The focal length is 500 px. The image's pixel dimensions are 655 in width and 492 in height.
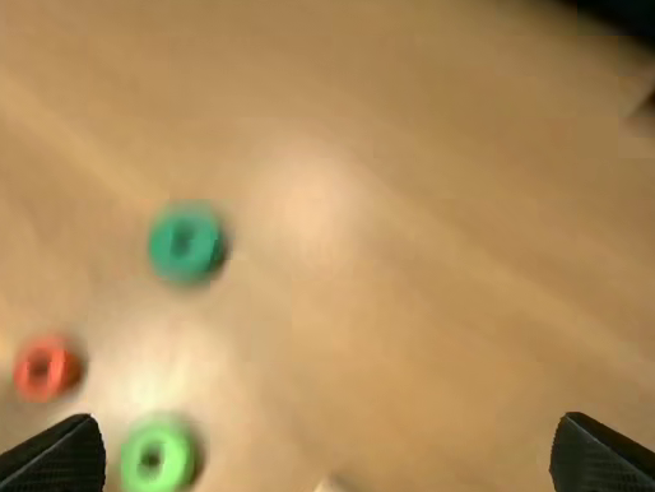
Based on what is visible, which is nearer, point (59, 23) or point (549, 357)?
point (549, 357)

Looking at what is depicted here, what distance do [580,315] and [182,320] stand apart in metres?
0.307

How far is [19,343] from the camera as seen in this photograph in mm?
386

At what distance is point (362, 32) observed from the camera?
1.576 ft

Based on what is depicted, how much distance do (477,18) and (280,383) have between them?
384mm

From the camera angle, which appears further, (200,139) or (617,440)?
(200,139)

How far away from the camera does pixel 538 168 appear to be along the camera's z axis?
42.0 centimetres

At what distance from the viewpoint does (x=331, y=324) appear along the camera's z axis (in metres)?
0.381

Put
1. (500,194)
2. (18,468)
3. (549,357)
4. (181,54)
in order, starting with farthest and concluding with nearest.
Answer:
(181,54) > (500,194) > (549,357) > (18,468)

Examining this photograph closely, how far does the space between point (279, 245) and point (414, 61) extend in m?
0.217

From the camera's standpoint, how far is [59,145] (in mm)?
451

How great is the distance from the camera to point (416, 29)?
478 millimetres

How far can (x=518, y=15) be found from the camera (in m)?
0.497

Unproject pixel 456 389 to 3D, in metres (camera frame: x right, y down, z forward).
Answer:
(0.095, 0.105, 0.360)

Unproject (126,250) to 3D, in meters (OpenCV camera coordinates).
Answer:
(-0.167, 0.004, 0.411)

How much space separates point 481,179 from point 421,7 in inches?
7.62

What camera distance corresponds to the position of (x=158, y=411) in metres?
0.363

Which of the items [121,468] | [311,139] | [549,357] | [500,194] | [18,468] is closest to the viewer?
[18,468]

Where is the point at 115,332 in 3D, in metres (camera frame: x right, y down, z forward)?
(-0.167, 0.068, 0.386)

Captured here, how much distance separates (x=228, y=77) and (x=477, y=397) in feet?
1.164

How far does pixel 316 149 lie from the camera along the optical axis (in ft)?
1.433

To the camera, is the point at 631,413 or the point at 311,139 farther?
the point at 311,139

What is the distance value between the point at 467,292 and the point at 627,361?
0.413 ft
